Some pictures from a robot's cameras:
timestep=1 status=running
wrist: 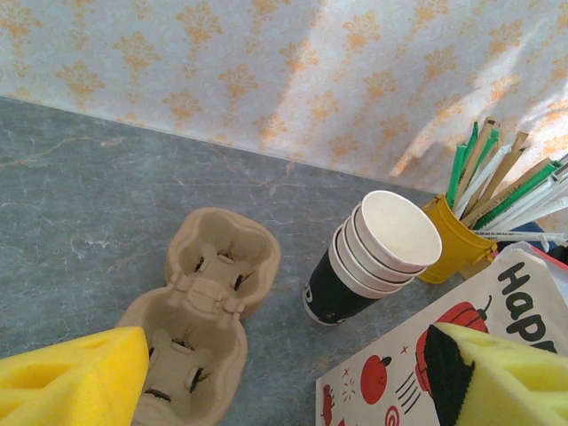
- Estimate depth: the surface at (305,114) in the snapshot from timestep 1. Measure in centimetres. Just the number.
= 57.6
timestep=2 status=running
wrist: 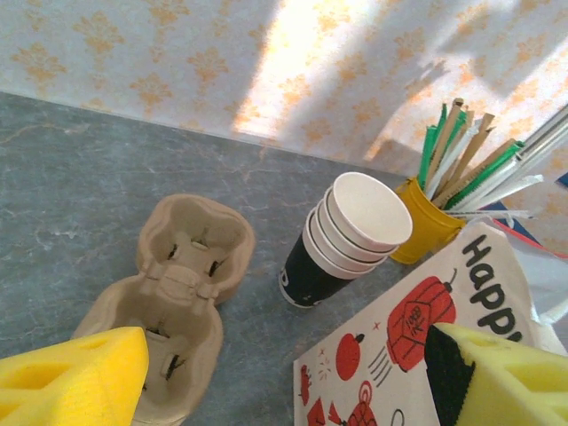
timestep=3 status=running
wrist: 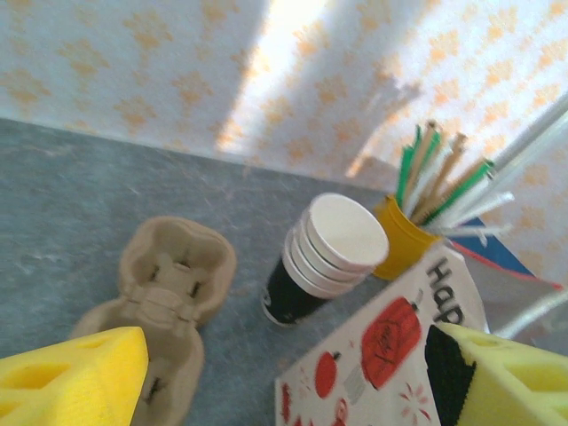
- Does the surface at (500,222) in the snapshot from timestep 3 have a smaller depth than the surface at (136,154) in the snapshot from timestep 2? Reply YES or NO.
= NO.
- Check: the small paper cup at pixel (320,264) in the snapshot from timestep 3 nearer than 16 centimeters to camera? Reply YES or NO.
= NO.
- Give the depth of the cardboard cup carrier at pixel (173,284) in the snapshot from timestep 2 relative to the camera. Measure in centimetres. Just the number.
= 30.1
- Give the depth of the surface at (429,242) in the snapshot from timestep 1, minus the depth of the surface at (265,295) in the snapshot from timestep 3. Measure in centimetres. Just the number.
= -9.1
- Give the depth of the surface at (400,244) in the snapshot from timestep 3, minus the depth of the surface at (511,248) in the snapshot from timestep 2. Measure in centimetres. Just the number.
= 34.0
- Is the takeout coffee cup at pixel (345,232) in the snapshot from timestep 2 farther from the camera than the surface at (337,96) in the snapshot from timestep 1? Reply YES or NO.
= NO.
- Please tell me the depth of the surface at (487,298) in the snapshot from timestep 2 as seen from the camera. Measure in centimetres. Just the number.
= 17.6
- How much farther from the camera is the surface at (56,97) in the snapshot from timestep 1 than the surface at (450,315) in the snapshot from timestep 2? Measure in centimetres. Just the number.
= 30.3
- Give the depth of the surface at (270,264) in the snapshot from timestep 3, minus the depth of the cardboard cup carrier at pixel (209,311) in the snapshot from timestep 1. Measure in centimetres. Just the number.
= 18.2
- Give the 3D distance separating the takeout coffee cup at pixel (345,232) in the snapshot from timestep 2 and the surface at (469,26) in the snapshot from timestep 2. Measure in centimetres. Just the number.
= 44.5
